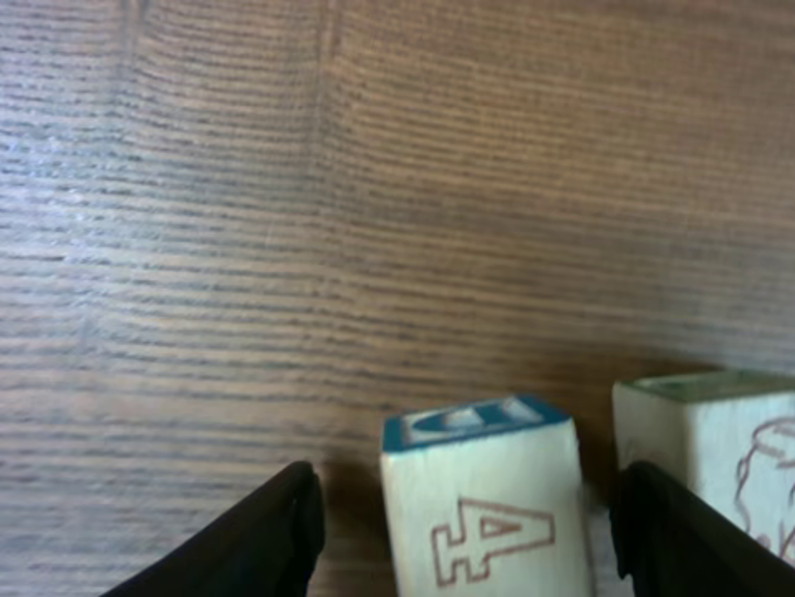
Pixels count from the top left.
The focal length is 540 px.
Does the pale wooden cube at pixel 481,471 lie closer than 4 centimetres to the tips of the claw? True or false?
true
